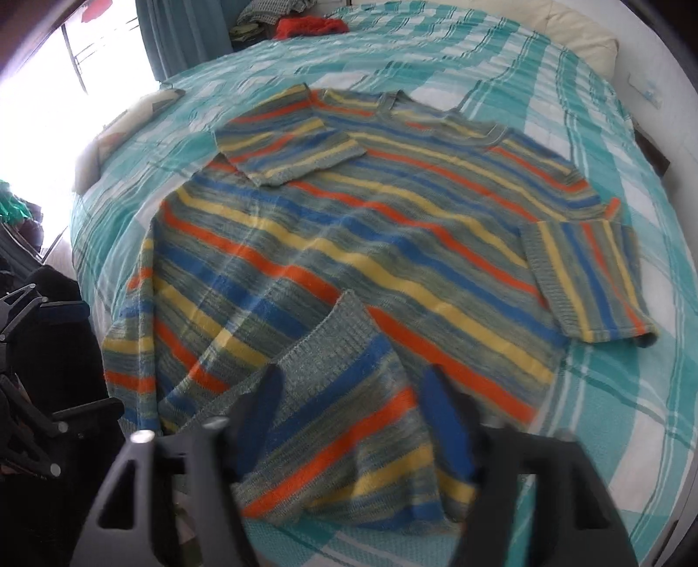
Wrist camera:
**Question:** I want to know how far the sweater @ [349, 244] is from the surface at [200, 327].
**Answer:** 109 millimetres.

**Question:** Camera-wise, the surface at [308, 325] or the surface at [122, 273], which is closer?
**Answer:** The surface at [308, 325].

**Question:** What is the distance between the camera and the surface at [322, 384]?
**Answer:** 125 millimetres.

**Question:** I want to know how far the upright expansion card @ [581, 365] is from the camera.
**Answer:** Upright expansion card not found.

